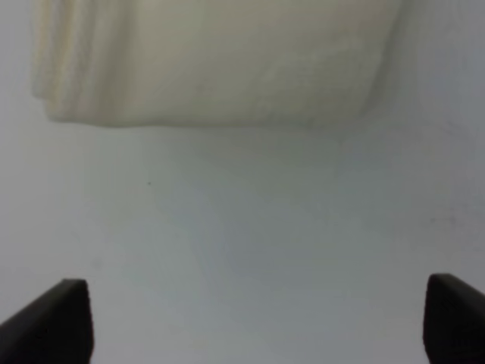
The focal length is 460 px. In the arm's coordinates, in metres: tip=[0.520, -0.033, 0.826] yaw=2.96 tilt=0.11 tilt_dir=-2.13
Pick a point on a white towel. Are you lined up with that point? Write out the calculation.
White towel: at (117, 62)
Going straight down, the gripper lands at: (235, 194)
Gap right in the picture ≈ -0.036 m
Gap up in the picture ≈ 0.057 m
Picture right, in the arm's axes = (cos(yaw), sin(yaw)) = (cos(2.96), sin(2.96)) = (-0.984, 0.181)
Picture up, in the arm's axes = (-sin(yaw), cos(yaw)) = (-0.181, -0.984)
Move = gap right × picture right + gap up × picture up = -0.036 × (-0.984, 0.181) + 0.057 × (-0.181, -0.984) = (0.025, -0.063) m
Target = tip + move = (0.520, -0.033) + (0.025, -0.063) = (0.545, -0.096) m
Distance to move = √(0.025² + (-0.063)²) = 0.068 m
Lined up (within 0.02 m)? 0.068 ≥ 0.02, so no
